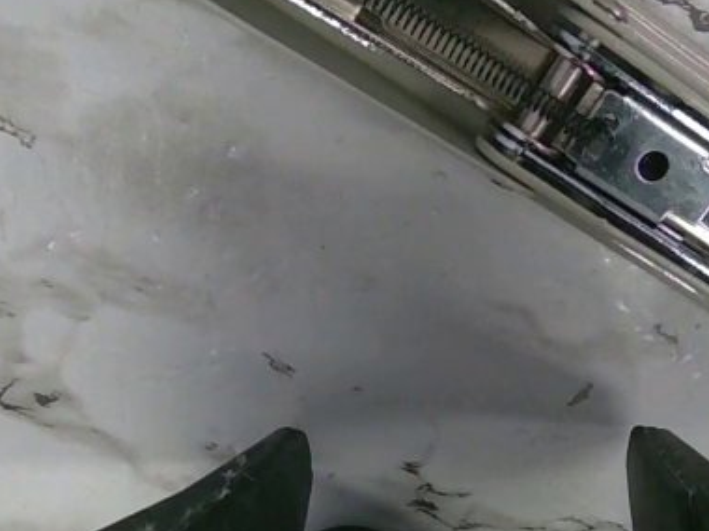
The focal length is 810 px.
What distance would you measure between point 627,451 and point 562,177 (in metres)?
0.072

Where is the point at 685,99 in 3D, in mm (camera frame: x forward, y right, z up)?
(94, 40, 20)

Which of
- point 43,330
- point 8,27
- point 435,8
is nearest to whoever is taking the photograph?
point 435,8

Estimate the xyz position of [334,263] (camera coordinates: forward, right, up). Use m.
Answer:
(0.138, -0.003, 0.000)

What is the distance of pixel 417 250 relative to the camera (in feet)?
0.448

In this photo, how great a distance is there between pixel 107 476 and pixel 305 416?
0.039 meters

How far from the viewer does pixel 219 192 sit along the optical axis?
0.439 feet

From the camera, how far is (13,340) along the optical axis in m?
0.147

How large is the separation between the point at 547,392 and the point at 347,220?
1.95 inches

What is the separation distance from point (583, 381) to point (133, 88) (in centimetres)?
8.9

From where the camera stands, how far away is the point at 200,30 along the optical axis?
0.124 m

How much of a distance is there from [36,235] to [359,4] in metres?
0.070

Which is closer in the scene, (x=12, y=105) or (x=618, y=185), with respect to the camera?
(x=618, y=185)

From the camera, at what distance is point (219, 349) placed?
0.480 feet

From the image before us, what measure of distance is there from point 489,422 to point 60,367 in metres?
0.076

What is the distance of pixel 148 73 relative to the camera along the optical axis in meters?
0.127

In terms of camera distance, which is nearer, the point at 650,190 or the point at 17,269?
the point at 650,190

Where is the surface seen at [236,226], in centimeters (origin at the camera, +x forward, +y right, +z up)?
(13.6, -1.8, 0.6)

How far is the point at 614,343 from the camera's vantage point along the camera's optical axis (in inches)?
5.59

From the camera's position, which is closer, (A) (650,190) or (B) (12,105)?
(A) (650,190)

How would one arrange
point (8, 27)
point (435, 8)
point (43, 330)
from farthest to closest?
1. point (43, 330)
2. point (8, 27)
3. point (435, 8)

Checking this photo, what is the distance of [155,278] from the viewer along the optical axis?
14.1 centimetres

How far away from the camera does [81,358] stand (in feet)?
0.486
